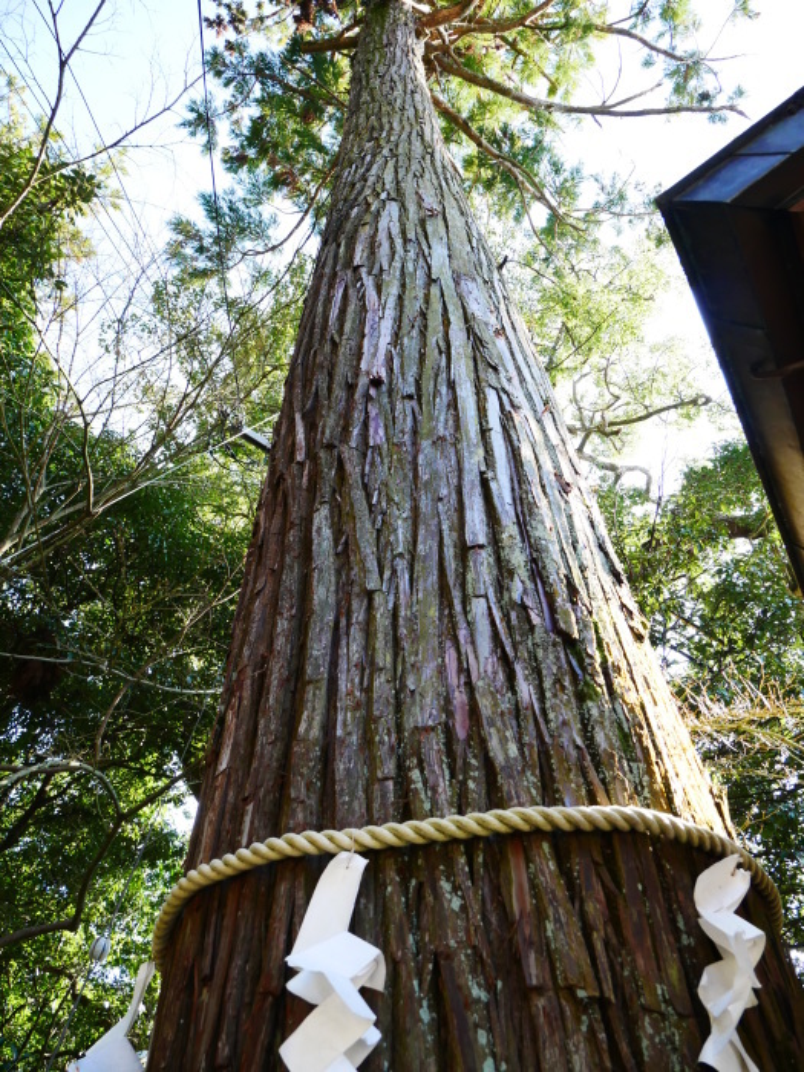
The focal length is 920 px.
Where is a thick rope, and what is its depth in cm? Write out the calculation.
Position in the image: (455, 832)
Endpoints: (170, 892), (740, 846)
Size in the image = √((740 − 170)² + (892 − 846)²) = 572 px
True size ≈ 99.8 cm
Distance = focal length × true size / size in the image = 920 × 99.8 / 572 = 160.5 cm
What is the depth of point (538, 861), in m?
1.579
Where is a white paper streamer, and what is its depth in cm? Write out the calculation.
Position in the image: (334, 977)
Endpoints: (328, 1071), (340, 853)
Size in the image = √((340 − 328)² + (1071 − 853)²) = 218 px
True size ≈ 34.1 cm
Distance = focal length × true size / size in the image = 920 × 34.1 / 218 = 143.9 cm
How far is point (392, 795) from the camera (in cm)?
170.5
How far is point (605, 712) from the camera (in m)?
1.899
